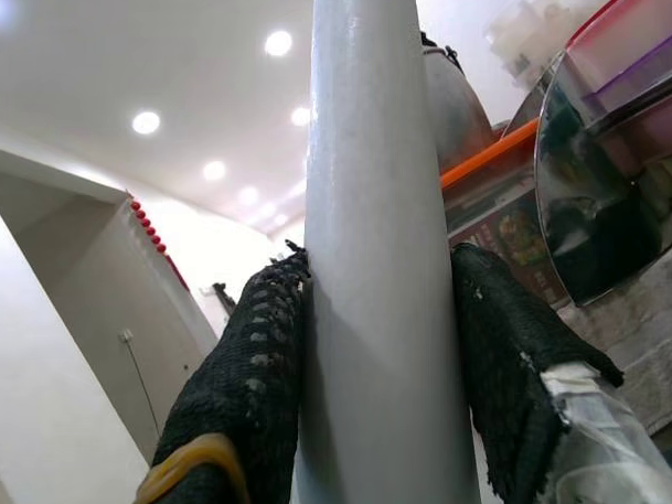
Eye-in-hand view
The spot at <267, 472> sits six centimetres from the camera.
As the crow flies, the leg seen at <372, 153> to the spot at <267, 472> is six centimetres.
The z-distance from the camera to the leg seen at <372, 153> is nine centimetres.
